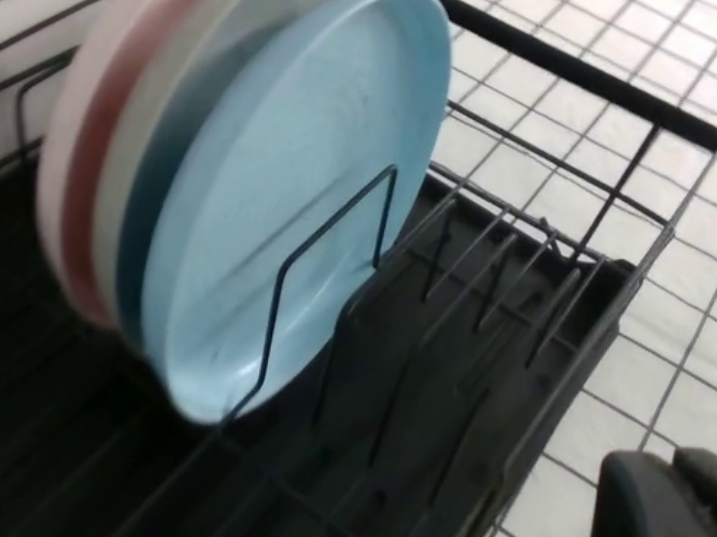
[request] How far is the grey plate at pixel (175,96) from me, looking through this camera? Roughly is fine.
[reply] around 28 cm
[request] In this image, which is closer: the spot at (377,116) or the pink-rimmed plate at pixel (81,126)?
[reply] the pink-rimmed plate at pixel (81,126)
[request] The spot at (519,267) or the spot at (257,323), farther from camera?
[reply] the spot at (519,267)
